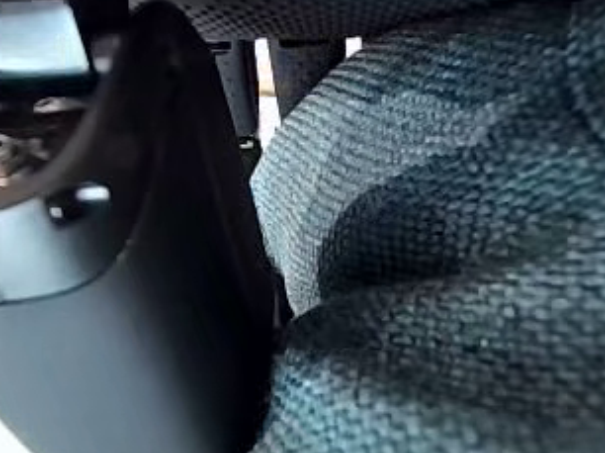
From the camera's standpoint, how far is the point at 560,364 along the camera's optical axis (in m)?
0.056

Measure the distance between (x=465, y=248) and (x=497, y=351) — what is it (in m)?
0.011

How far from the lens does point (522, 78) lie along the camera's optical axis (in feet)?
0.210

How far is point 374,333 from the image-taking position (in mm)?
63

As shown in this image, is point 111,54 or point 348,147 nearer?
point 111,54

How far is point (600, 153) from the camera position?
0.060 m

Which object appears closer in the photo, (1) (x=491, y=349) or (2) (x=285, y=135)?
(1) (x=491, y=349)

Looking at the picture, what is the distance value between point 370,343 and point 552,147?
2.8 cm

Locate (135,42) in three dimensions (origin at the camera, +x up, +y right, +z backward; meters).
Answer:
(0.017, -0.016, -0.056)

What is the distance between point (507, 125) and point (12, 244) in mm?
50

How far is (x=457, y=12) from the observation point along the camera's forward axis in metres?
0.069

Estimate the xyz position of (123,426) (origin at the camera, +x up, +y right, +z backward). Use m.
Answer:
(-0.020, -0.018, -0.062)

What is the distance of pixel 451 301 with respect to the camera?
0.061 m

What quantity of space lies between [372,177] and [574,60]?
0.026 m

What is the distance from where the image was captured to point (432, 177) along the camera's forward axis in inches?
2.61

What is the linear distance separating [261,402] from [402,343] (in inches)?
0.68

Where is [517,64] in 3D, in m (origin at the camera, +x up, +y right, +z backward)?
(0.018, 0.024, -0.065)

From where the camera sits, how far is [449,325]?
0.197 feet

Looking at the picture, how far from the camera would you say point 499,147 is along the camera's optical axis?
6.4cm

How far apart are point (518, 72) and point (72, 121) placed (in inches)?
1.84
